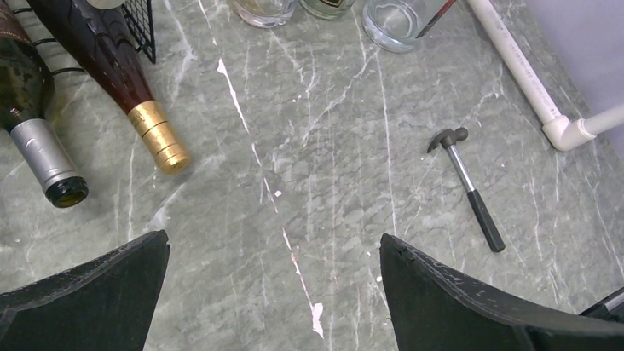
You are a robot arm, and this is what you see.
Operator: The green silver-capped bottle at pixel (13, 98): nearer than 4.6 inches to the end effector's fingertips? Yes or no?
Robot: No.
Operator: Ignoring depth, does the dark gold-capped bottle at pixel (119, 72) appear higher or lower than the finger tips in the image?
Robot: Higher.
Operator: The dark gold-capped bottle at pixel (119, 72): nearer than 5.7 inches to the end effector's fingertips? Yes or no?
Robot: No.
